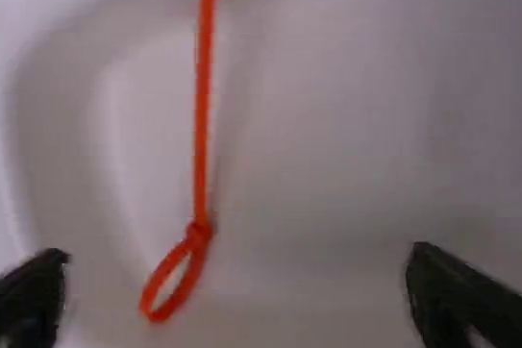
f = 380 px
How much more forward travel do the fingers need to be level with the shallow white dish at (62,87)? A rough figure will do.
Roughly 0.08 metres
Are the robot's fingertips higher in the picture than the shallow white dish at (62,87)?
No
